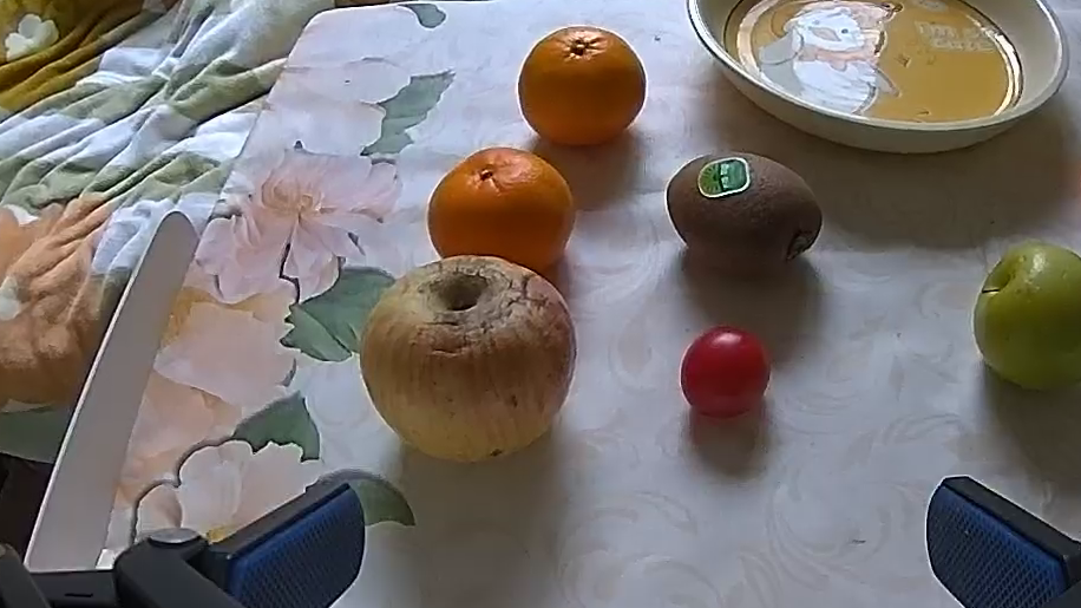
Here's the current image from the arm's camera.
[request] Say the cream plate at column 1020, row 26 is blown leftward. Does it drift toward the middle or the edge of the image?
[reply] The middle
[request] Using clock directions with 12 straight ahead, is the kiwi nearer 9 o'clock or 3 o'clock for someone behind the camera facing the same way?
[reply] 3 o'clock
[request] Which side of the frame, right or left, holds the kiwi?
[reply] Right
